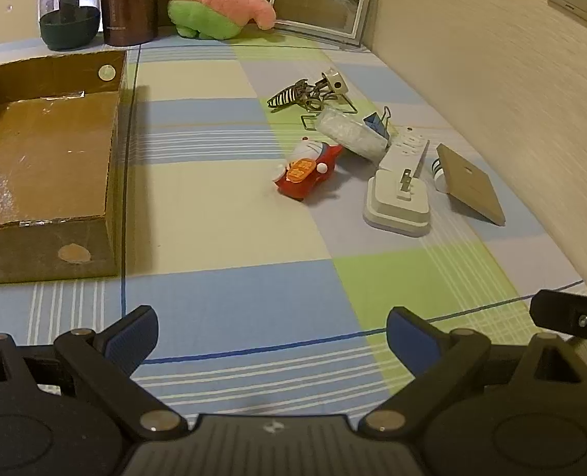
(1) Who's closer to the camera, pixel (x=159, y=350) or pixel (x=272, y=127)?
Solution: In the comparison between pixel (x=159, y=350) and pixel (x=272, y=127), the closer to the camera is pixel (x=159, y=350).
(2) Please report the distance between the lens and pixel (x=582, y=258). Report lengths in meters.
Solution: In camera coordinates, pixel (x=582, y=258) has a depth of 0.357 metres.
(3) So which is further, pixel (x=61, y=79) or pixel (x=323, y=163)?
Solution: Seen from the camera, of pixel (x=61, y=79) and pixel (x=323, y=163) the further one is pixel (x=61, y=79).
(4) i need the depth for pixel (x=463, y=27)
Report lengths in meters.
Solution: The distance from the camera to pixel (x=463, y=27) is 0.479 metres.
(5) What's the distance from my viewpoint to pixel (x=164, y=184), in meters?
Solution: From the viewpoint of this photo, pixel (x=164, y=184) is 0.357 metres away.
